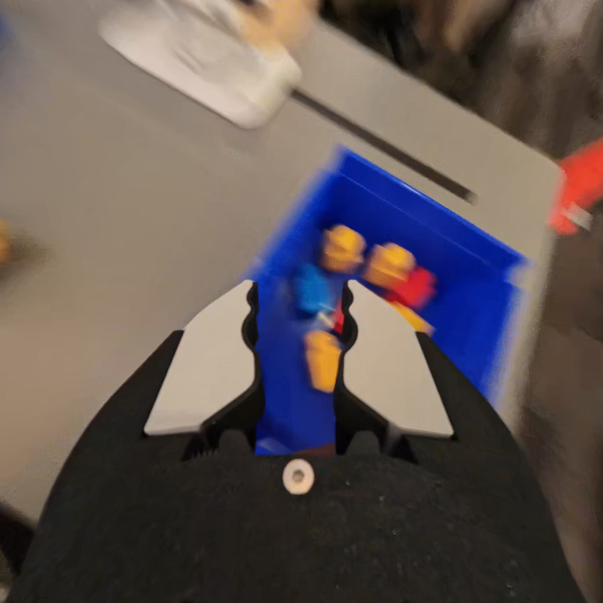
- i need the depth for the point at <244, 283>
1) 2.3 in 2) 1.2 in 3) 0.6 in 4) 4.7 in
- 4) 4.7 in
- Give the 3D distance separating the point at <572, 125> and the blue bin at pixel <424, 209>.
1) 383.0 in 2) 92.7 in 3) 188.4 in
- 2) 92.7 in
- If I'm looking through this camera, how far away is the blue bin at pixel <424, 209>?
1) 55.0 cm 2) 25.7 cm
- 2) 25.7 cm
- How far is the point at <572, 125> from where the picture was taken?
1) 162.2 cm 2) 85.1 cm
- 1) 162.2 cm
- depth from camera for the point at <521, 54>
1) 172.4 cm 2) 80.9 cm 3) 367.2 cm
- 1) 172.4 cm
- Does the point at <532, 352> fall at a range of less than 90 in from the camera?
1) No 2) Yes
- 2) Yes
